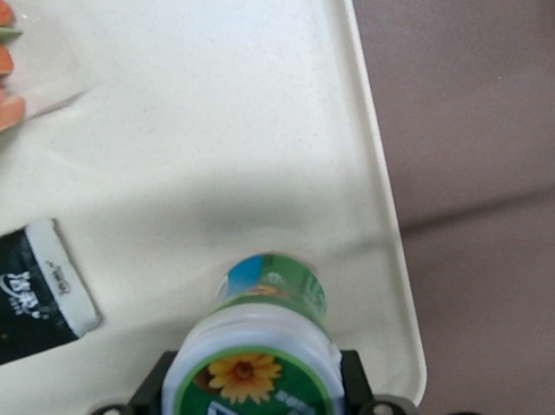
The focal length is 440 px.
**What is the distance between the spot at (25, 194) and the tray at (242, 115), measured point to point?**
10.7 centimetres.

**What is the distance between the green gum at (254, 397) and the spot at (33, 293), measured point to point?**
11.3 centimetres.

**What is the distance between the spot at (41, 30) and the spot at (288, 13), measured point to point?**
10.6 centimetres.

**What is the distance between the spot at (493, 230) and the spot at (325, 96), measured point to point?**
10.3 centimetres.

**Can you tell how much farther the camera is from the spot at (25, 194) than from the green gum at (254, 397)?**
7.8 centimetres.

